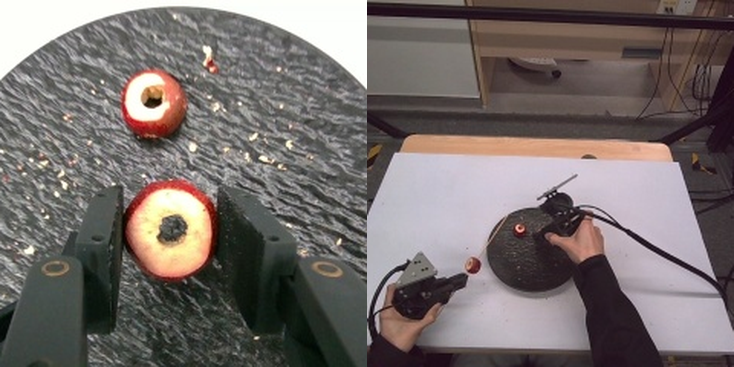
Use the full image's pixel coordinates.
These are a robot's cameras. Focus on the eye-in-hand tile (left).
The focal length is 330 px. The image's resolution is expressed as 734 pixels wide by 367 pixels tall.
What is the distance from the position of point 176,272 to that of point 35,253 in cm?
8.6

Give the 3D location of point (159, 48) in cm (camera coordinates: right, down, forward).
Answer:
(-1.2, -6.5, 15.8)

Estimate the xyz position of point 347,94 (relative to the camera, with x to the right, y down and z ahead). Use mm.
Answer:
(65, -36, 142)

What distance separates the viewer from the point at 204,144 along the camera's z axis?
15.4 cm

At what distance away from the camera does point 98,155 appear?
158 millimetres

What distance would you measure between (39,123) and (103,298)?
4.66 inches

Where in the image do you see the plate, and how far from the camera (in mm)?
[340, 190], 140 mm

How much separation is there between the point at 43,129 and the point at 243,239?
12.0 cm

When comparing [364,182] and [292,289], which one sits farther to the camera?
[364,182]

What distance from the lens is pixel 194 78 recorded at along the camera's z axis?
157 mm

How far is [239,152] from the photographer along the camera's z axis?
0.151m

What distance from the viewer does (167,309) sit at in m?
0.142

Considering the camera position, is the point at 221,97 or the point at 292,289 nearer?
the point at 292,289

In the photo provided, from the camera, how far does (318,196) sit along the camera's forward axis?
5.59 inches

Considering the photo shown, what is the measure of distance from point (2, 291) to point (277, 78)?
157mm

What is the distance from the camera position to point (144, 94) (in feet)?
0.475

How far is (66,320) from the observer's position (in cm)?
5.1

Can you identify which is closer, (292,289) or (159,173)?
(292,289)
